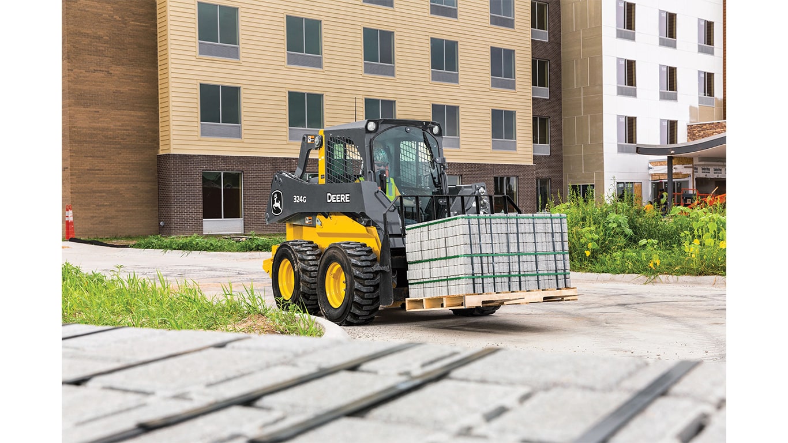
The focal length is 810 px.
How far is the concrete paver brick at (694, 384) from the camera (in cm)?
387.1
